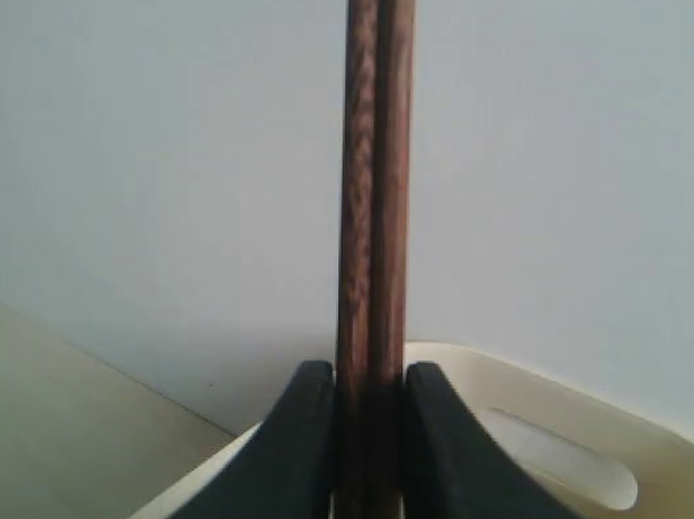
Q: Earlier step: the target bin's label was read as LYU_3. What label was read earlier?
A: The label read earlier was LYU_3.
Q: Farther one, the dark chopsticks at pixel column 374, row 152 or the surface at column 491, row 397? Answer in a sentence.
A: The surface at column 491, row 397 is the more distant one.
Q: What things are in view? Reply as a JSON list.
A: ["chopsticks", "gripper fingers", "cream bin", "wall"]
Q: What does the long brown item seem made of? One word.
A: Wood
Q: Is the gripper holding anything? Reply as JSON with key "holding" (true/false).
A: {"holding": true}
